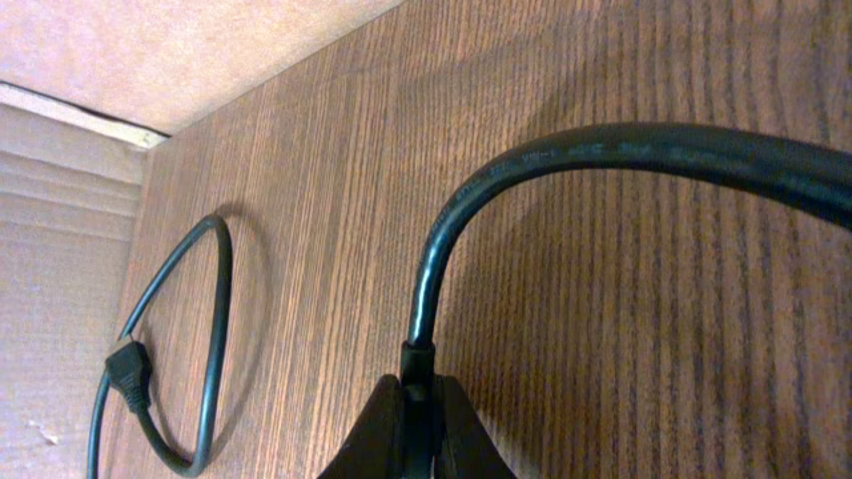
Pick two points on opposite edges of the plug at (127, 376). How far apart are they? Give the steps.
Real size ≈ 2.4 cm
Opposite edges: (110, 383), (150, 367)
Size in the image = √((150 − 110)² + (383 − 367)²) = 43 px
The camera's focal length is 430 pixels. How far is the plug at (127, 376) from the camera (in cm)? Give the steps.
Depth = focal length × real size ÷ size in the image = 430 × 2.4 ÷ 43 = 24.0 cm
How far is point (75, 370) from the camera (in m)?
0.30
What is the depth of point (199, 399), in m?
0.20
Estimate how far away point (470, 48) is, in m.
0.12
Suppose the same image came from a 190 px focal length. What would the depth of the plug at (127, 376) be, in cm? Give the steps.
Depth = focal length × real size ÷ size in the image = 190 × 2.4 ÷ 43 = 10.6 cm
